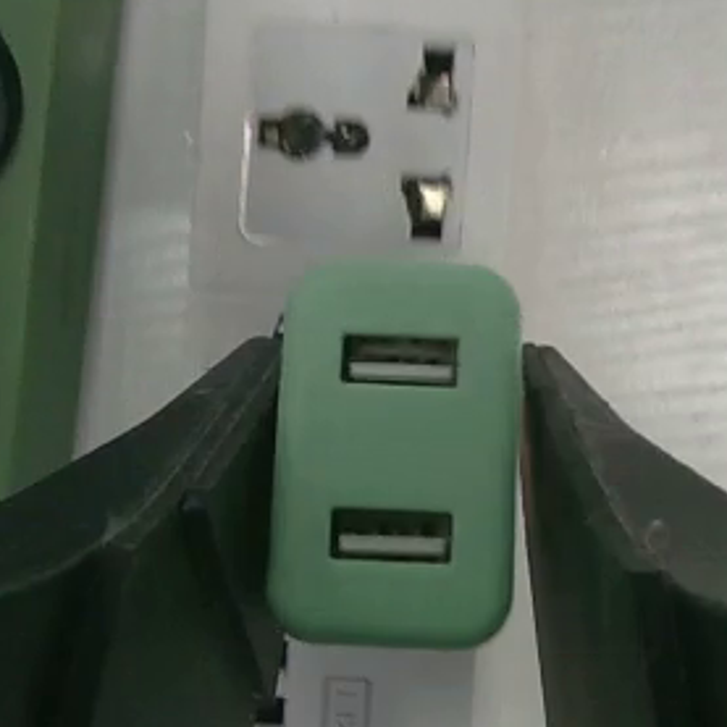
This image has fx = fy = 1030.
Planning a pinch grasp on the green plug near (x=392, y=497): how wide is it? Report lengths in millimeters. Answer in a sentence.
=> My estimate is 27 mm.
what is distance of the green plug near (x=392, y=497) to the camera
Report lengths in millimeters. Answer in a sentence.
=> That's 112 mm.
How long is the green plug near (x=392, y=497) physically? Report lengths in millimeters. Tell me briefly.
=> 41 mm end to end.
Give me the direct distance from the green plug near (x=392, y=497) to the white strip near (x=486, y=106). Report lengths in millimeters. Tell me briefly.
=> Approximately 68 mm.
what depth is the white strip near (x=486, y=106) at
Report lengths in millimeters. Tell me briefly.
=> 158 mm.
